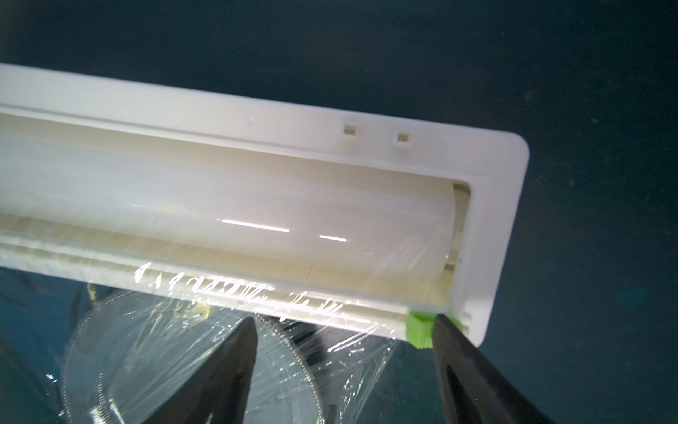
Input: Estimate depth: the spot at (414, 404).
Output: Estimated at 20.2 cm.
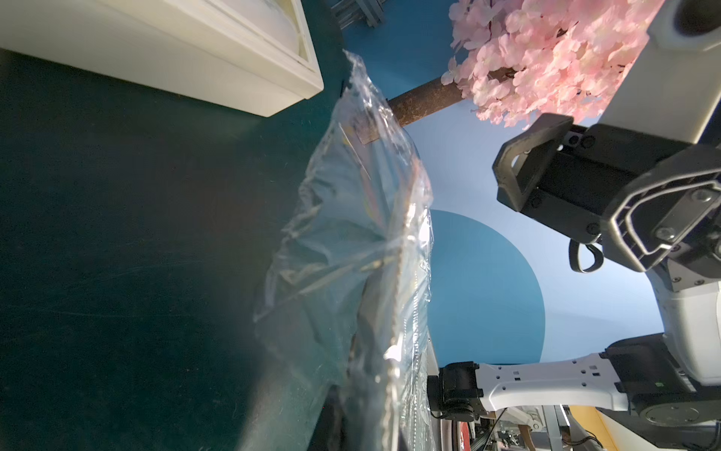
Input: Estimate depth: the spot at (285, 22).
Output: Estimated at 20.2 cm.
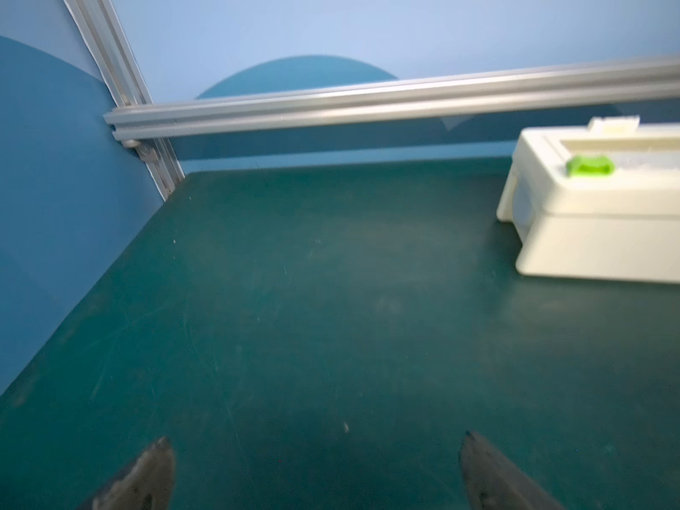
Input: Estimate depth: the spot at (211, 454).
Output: Estimated at 15.7 cm.
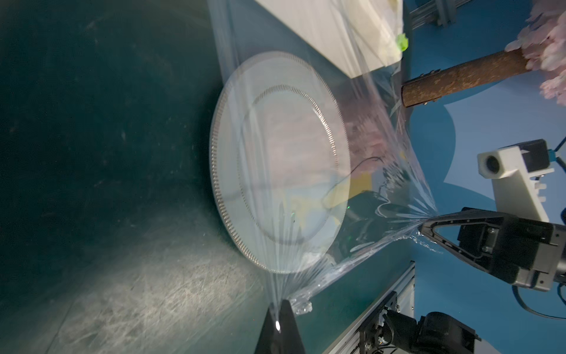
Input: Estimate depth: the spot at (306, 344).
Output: Estimated at 26.8 cm.
